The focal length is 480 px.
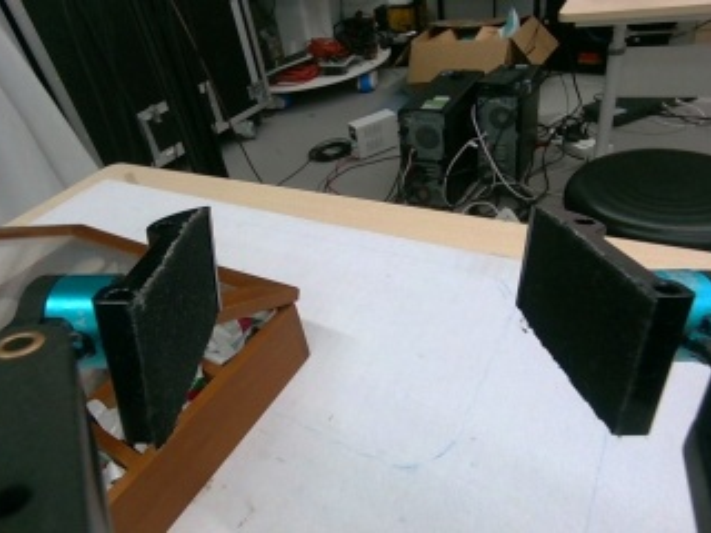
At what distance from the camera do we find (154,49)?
4.131ft

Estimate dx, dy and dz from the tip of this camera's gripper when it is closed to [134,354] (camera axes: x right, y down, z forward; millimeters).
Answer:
(-39, 8, -36)

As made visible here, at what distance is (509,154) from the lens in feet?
5.515

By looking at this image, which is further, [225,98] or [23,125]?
[225,98]

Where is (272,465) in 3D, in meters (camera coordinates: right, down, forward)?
(-0.050, 0.118, 0.284)

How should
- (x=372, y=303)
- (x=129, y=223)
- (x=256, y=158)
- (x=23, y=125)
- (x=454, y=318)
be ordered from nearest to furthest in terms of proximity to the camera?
(x=454, y=318) < (x=372, y=303) < (x=129, y=223) < (x=23, y=125) < (x=256, y=158)

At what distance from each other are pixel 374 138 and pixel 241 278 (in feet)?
6.046

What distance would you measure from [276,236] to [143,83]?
5.812 ft

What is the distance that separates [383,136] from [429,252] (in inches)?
68.99

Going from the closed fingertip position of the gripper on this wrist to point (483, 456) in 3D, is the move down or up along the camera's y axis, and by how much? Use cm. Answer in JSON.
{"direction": "down", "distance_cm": 9.9}

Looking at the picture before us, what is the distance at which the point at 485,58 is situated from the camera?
7.500 feet

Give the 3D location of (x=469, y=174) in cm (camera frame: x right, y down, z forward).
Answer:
(40.3, -32.7, 173.2)

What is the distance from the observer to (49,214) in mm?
613

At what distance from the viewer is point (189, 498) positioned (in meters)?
0.270

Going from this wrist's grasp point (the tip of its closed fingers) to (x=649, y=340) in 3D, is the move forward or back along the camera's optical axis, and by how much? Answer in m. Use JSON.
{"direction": "back", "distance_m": 0.035}

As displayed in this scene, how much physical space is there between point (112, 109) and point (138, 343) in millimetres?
2034

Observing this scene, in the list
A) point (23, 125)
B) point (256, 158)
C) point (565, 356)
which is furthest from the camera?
point (256, 158)

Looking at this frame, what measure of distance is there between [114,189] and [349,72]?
2336 millimetres

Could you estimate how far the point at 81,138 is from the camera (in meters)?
1.775

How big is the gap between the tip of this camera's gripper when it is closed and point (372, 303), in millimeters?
271

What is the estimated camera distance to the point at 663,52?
56.83 inches

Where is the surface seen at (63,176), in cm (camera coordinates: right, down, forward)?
(-108.5, -33.4, 173.1)

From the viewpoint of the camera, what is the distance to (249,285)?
1.054 feet

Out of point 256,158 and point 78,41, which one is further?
point 256,158

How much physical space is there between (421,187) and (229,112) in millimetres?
1234

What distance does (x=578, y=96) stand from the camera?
2.255 m

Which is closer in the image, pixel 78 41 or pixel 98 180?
pixel 98 180
